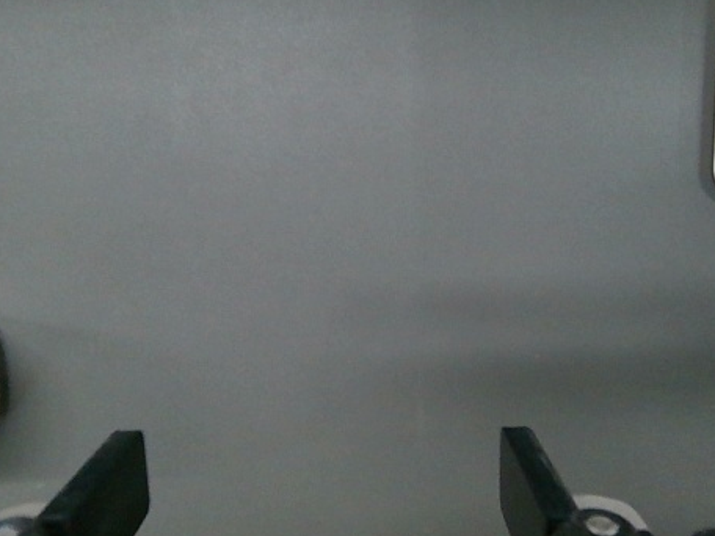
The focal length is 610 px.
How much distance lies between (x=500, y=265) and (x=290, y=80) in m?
0.254

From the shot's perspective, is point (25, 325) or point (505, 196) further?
point (25, 325)

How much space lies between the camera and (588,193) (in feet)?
1.794

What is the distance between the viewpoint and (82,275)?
57.4cm

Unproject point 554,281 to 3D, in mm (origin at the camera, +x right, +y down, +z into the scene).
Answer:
(183, 12, 563)

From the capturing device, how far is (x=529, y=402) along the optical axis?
23.07 inches

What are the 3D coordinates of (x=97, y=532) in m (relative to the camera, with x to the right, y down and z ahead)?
(-0.053, 0.054, 0.127)

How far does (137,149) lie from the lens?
55.0cm

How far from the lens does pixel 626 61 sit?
0.524m

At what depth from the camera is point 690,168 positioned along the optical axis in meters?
0.540

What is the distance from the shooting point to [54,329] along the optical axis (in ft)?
1.919

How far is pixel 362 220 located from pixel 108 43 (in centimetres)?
27.7

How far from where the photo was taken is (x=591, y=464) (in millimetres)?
596

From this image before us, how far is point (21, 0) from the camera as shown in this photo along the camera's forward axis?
527 mm

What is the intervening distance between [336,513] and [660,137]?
0.472m

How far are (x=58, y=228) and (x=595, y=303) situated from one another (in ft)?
1.658

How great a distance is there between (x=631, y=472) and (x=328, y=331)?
32.7 centimetres

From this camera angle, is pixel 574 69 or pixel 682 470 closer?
pixel 574 69

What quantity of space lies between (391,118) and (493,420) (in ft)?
0.994

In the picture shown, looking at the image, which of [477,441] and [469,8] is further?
[477,441]

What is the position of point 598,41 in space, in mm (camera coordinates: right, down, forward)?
(212, -200, 521)
